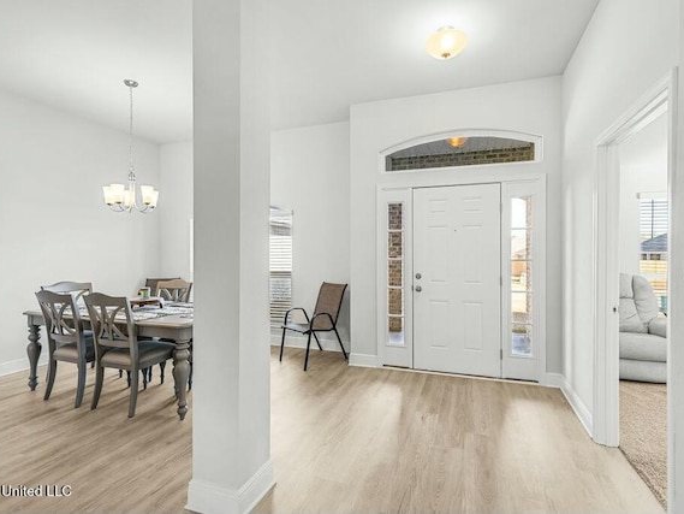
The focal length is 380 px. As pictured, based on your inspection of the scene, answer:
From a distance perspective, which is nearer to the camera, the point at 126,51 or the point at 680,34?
the point at 680,34

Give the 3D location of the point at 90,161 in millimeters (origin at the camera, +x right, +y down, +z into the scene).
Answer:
(-3203, -1213, 4856)

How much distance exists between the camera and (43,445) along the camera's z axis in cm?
249

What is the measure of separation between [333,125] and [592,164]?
10.3 feet

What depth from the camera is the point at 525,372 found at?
3.71m

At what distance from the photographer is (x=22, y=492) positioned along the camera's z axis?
2016 millimetres

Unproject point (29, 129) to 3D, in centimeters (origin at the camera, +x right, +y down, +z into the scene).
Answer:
(-344, -141, 421)

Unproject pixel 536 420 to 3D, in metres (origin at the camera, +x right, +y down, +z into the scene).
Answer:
(1.48, 1.24, 2.83)

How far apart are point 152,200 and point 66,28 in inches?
59.5

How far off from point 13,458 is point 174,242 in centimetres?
390

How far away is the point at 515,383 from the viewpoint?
3647mm

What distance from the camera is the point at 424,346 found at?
13.3 feet

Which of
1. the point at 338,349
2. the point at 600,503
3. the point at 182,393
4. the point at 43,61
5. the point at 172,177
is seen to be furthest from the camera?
the point at 172,177

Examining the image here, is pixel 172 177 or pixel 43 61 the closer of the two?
pixel 43 61

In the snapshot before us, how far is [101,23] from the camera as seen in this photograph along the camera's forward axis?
9.23ft

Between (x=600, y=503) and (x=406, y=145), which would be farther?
(x=406, y=145)

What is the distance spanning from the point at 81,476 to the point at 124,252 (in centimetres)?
385

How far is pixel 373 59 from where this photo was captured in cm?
330

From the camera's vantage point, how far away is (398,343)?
4173 mm

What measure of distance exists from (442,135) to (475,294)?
171 centimetres

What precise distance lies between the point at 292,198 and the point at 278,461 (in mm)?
3522

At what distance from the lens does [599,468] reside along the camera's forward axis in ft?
7.15

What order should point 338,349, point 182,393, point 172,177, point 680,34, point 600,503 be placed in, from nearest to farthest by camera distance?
point 680,34 → point 600,503 → point 182,393 → point 338,349 → point 172,177
